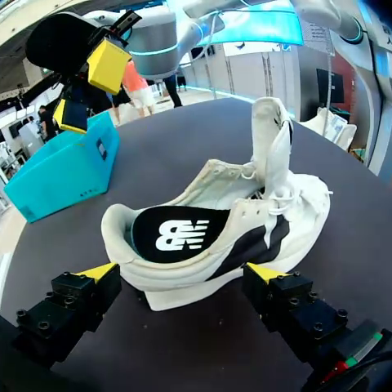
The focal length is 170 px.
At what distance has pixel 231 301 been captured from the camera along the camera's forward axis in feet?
0.535

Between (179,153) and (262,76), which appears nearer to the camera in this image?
(179,153)

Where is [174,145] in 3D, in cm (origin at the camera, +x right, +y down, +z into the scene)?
(-6.1, -14.8, 48.2)

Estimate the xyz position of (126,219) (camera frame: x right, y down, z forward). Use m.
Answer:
(-0.060, 0.020, 0.140)

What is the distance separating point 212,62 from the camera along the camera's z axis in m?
4.396

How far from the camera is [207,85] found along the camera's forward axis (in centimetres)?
532.6

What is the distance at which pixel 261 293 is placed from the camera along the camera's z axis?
3.06 inches

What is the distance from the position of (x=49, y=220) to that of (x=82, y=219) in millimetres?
133

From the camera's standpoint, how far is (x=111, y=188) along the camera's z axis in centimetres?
37.1

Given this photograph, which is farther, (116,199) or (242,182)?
(116,199)

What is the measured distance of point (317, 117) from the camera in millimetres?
1160

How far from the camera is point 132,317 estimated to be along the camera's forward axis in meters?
0.158

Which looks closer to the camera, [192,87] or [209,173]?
[209,173]

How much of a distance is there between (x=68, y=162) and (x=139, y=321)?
0.325m

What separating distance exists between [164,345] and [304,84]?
2.192 metres

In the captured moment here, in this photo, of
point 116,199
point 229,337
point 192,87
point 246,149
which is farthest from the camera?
point 192,87

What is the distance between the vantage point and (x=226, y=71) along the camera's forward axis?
406.1cm

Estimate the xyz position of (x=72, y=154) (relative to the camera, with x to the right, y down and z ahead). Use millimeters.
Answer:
(-249, -87, 279)

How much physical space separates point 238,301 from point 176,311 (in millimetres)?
70

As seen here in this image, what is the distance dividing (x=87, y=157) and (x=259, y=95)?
14.136 feet

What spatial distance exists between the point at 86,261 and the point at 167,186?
20.7cm

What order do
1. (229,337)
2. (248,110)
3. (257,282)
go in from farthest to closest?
(248,110) → (229,337) → (257,282)

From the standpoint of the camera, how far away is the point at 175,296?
0.519 ft
